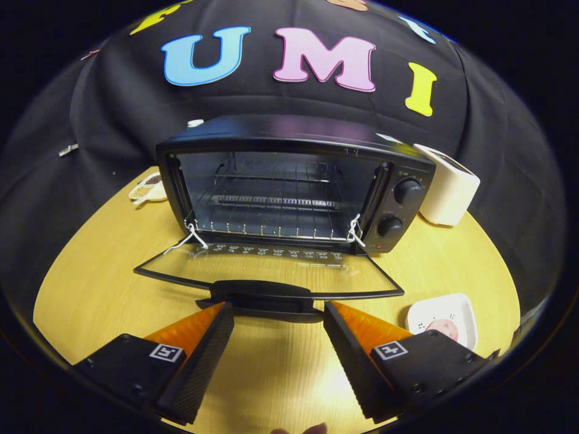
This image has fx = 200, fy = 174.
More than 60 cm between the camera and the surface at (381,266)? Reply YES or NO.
NO.
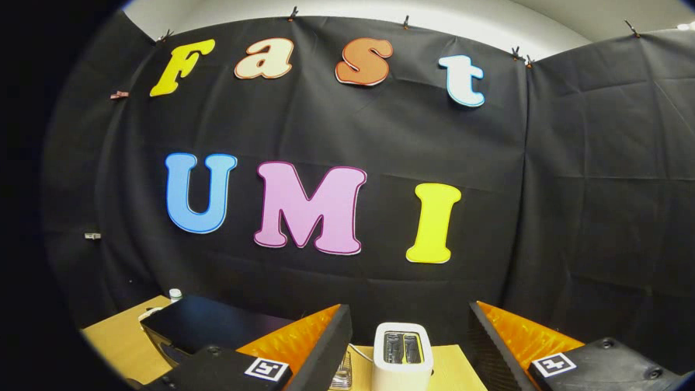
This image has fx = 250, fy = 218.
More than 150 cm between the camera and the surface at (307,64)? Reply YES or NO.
NO.
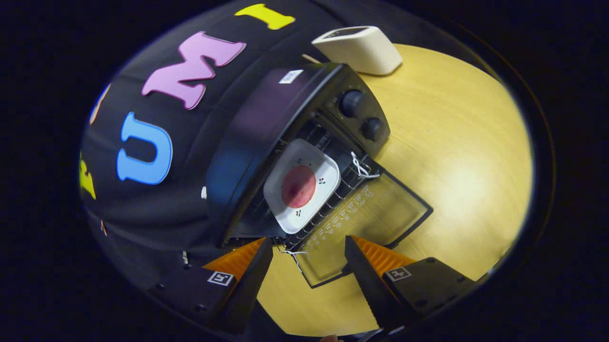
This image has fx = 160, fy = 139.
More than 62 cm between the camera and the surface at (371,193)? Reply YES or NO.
NO.
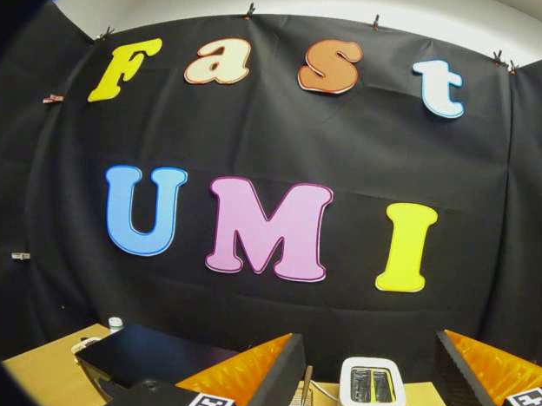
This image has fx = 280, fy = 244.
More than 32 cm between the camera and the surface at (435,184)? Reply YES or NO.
YES.
